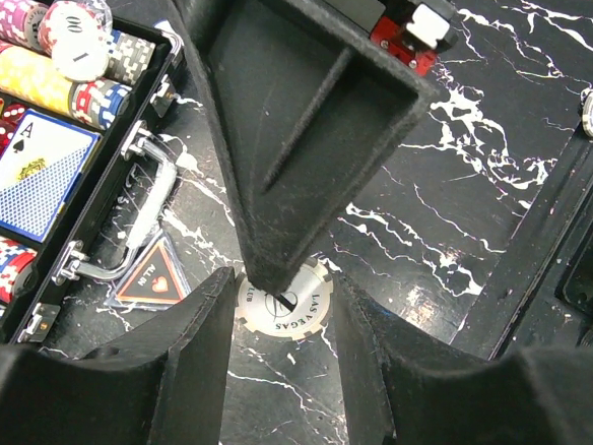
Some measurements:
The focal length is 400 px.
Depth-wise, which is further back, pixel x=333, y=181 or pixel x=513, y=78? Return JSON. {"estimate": "pixel x=513, y=78"}
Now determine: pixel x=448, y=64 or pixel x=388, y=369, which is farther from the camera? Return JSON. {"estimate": "pixel x=448, y=64"}
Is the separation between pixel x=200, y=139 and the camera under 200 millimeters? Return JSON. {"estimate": false}
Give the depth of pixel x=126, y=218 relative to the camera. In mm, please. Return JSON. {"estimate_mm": 320}
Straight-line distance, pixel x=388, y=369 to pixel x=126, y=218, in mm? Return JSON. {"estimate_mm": 299}
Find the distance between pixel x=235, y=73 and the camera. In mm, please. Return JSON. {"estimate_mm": 112}
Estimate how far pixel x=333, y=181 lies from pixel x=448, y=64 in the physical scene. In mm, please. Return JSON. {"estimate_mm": 307}
